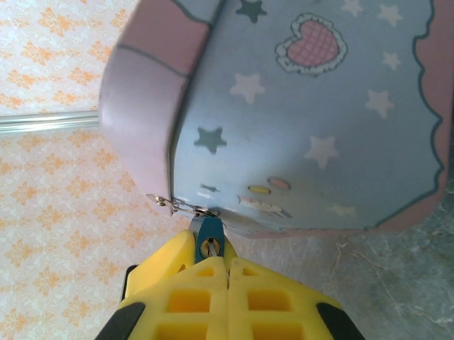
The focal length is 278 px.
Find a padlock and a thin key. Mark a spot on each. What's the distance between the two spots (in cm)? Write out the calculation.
Padlock: pixel (210, 229), depth ≈ 10.6 cm
Thin key: pixel (211, 247), depth ≈ 10.4 cm
Gap in the image plane ≈ 0.6 cm
Depth gap = 10.6 − 10.4 = 0.2 cm
Distance = √(gap in the image plane² + depth gap²) = √(0.6² + 0.2²) = 0.6 cm
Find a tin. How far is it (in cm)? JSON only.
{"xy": [305, 120], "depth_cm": 6.6}
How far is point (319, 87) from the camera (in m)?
0.067
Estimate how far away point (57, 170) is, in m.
0.703
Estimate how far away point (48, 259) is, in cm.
62.0
